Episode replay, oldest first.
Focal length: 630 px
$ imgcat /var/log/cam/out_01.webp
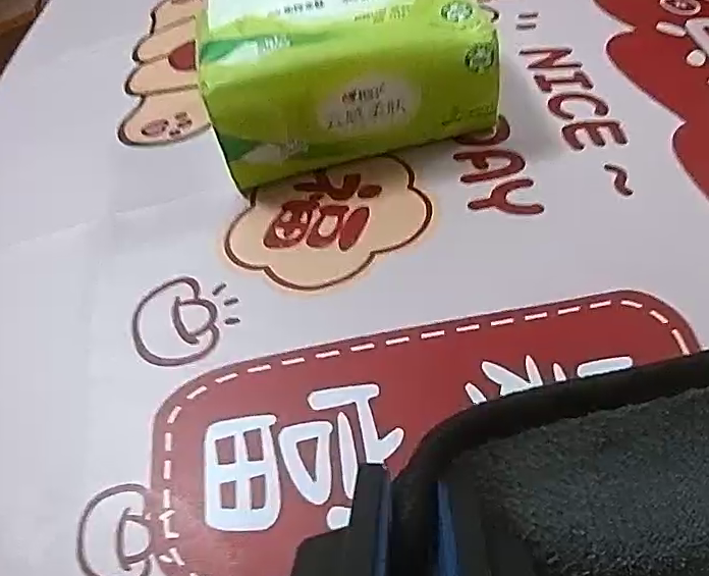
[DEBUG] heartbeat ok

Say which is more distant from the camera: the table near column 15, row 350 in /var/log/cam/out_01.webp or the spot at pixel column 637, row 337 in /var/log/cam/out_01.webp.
The table near column 15, row 350 in /var/log/cam/out_01.webp.
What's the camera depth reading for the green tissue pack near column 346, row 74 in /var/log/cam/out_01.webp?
0.26 m.
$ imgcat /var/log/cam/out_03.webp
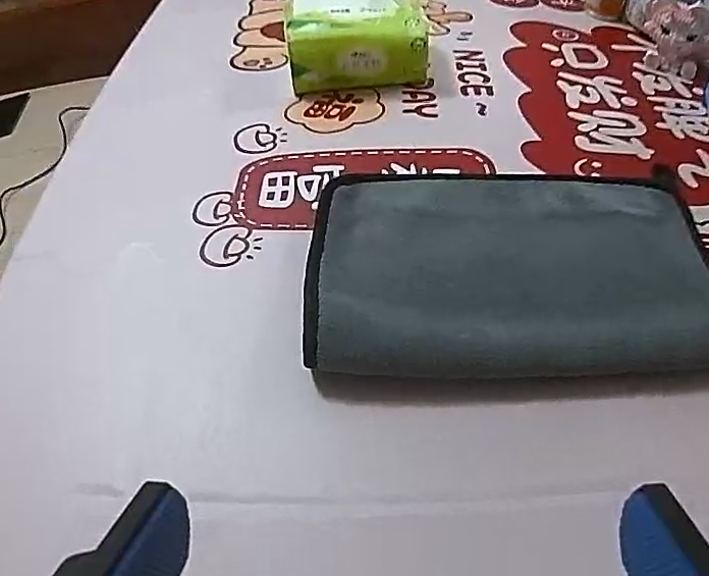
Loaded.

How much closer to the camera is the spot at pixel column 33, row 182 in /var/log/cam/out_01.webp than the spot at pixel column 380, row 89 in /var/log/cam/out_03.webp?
0.26 m.
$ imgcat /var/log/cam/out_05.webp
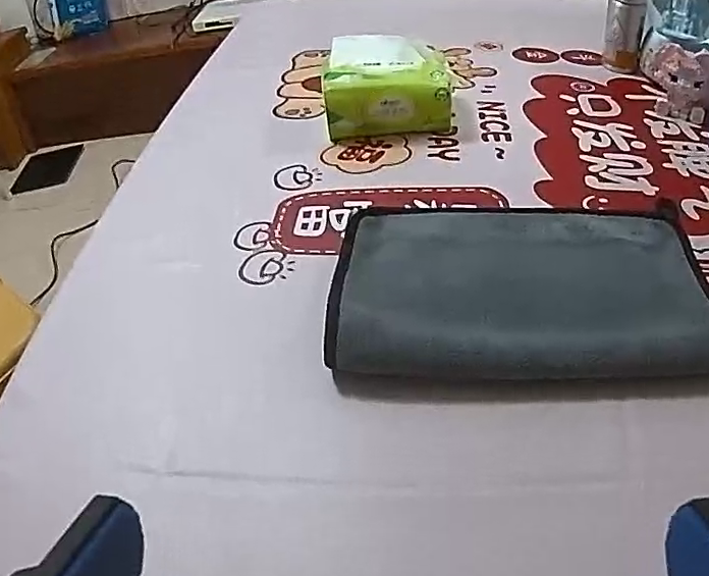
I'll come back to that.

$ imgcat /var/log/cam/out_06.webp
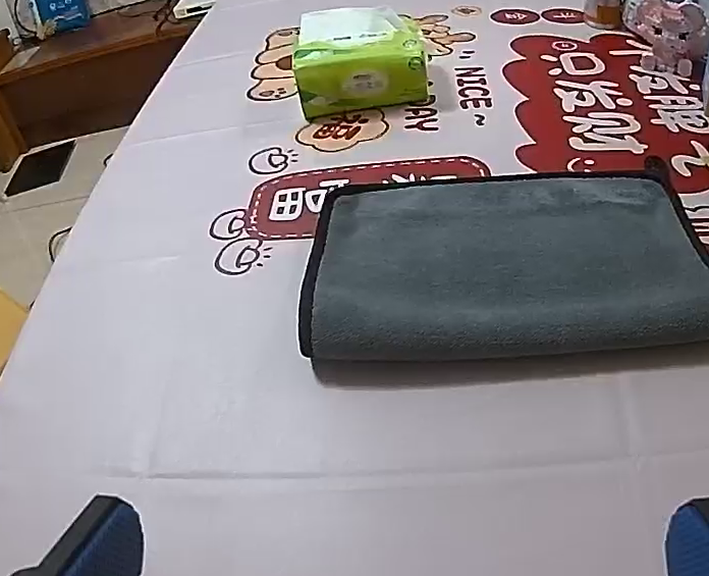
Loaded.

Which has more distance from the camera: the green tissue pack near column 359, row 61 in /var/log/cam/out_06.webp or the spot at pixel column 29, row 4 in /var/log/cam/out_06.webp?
The spot at pixel column 29, row 4 in /var/log/cam/out_06.webp.
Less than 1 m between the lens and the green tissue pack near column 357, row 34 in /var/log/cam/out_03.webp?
Yes.
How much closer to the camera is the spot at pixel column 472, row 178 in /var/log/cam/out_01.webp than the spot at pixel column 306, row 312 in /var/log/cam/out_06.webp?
0.12 m.
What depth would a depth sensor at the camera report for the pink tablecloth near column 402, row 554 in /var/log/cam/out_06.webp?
0.32 m.
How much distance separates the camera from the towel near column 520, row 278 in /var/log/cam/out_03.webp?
0.41 m.
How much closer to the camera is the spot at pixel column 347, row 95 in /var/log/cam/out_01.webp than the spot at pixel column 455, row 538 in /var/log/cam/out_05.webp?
0.07 m.
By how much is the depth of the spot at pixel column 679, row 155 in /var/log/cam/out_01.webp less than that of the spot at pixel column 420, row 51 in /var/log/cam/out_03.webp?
0.29 m.
